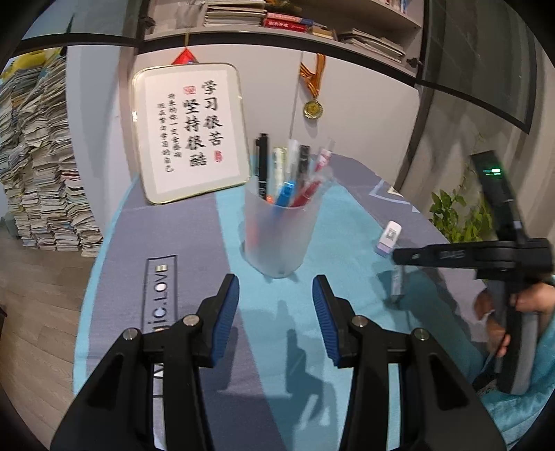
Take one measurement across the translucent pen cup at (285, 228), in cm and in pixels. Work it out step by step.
Physical span ≈ 6.8 cm
Edge pixels: (245, 226), (313, 231)
Span in the image = √((313 − 245)² + (231 − 226)²) = 68 px
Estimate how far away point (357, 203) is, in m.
0.38
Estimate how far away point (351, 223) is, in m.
0.33
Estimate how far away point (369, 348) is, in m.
0.06
